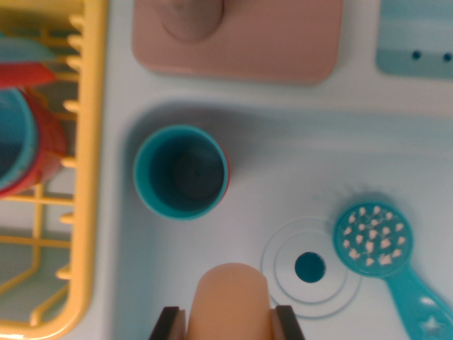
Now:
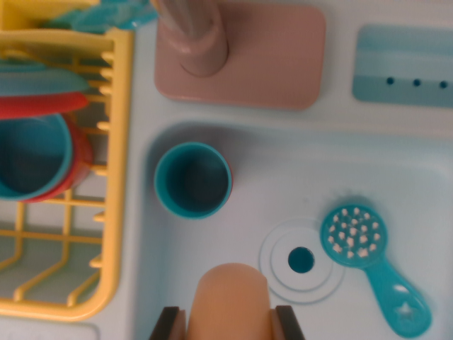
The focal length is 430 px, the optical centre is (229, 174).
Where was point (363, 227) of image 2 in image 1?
[385, 228]
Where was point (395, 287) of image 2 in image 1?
[421, 299]
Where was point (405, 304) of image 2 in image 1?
[431, 318]
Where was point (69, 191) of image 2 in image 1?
[40, 187]
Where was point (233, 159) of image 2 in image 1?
[230, 149]
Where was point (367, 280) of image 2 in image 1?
[388, 290]
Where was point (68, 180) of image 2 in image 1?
[33, 173]
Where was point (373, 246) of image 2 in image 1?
[397, 251]
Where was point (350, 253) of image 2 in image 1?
[369, 260]
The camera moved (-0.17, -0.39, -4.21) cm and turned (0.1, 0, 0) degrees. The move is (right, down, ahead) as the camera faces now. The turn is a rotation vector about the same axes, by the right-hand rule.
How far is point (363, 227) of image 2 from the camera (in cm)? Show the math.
Match in image 1: (385, 228)
Lens distortion: small
Corrected for the turn = (385, 228) rotated by (-0.1, 0, 0) degrees = (385, 229)
Shift in x = 385 − 363 = 22 px
Pixels from centre = 385 − 229 = 156 px
Depth = (focal length × move right − pixels from centre × move ahead) / shift = (430 × (-0.17) − 156 × (-4.21)) / 22 = (-73.1 − (-656.76)) / 22 = 583.66 / 22 = 26.5 cm
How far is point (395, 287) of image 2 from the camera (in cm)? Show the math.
Match in image 1: (421, 299)
Lens distortion: small
Corrected for the turn = (421, 299) rotated by (-0.1, 0, 0) degrees = (421, 300)
Shift in x = 421 − 395 = 26 px
Pixels from centre = 421 − 229 = 192 px
Depth = (focal length × move right − pixels from centre × move ahead) / shift = (430 × (-0.17) − 192 × (-4.21)) / 26 = (-73.1 − (-808.32)) / 26 = 735.22 / 26 = 28.3 cm
